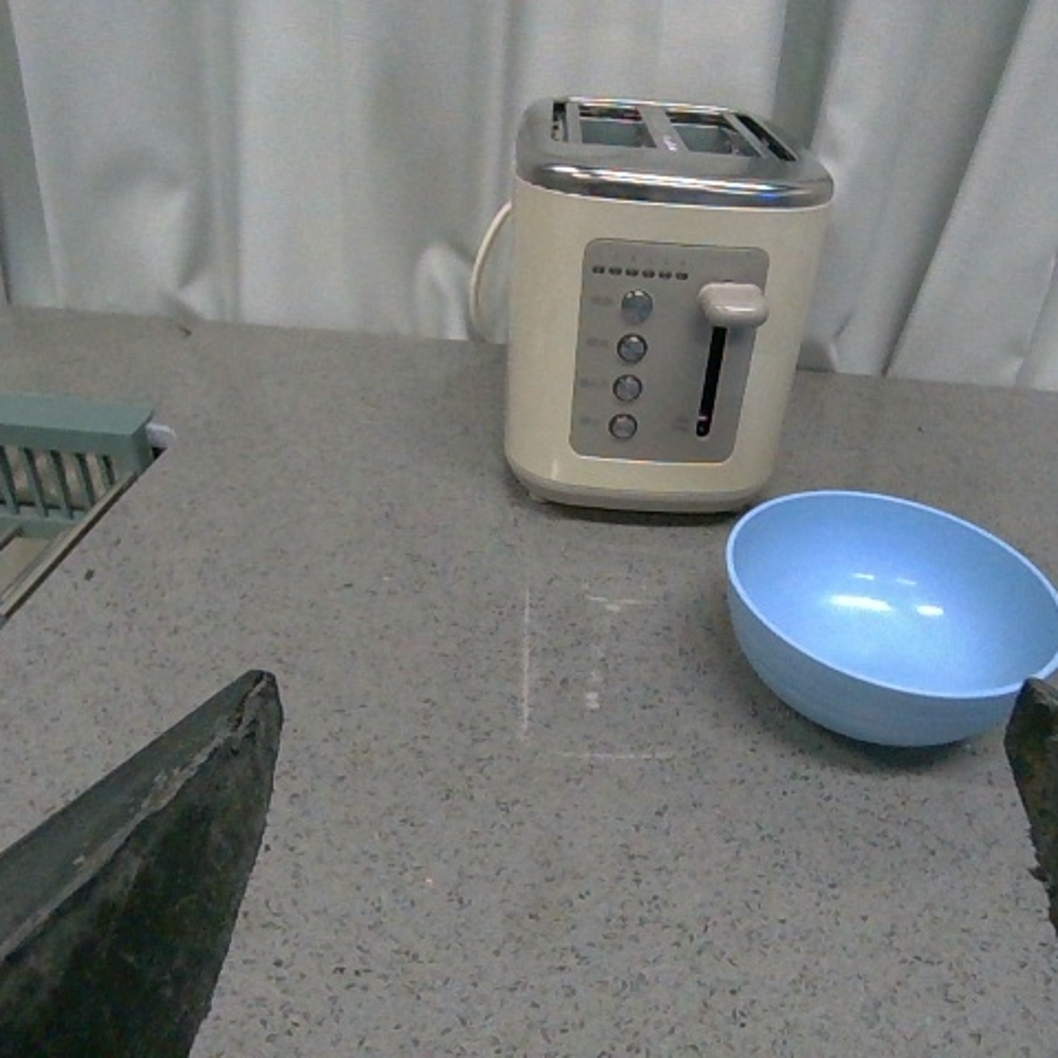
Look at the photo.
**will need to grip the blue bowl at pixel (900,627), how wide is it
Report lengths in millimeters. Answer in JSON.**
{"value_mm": 129}

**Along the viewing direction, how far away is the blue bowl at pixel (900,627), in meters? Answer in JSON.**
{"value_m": 0.417}

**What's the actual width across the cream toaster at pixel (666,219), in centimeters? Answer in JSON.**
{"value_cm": 14.4}

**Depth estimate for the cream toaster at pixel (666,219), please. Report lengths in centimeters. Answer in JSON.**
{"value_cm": 39.9}

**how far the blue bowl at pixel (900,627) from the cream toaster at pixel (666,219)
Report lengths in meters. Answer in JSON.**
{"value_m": 0.219}

